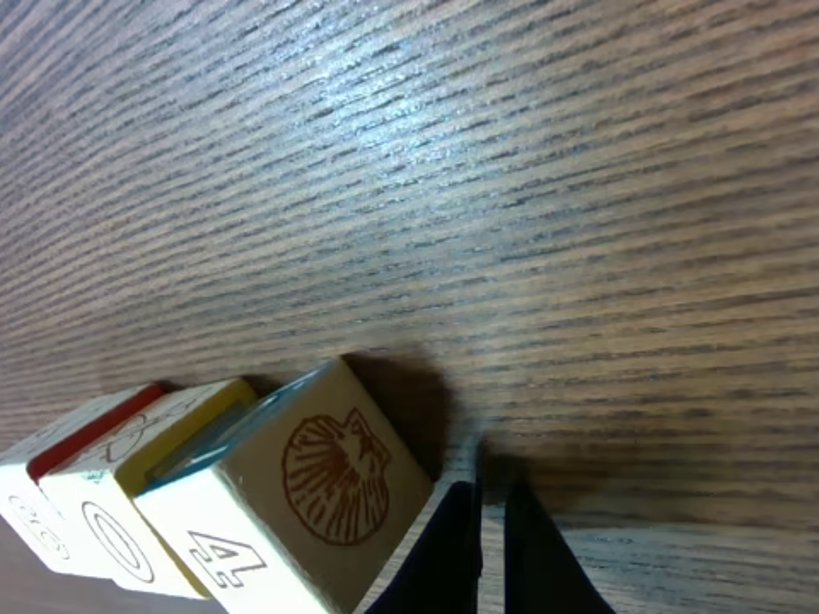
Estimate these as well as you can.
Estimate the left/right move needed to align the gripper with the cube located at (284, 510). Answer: 31 mm left.
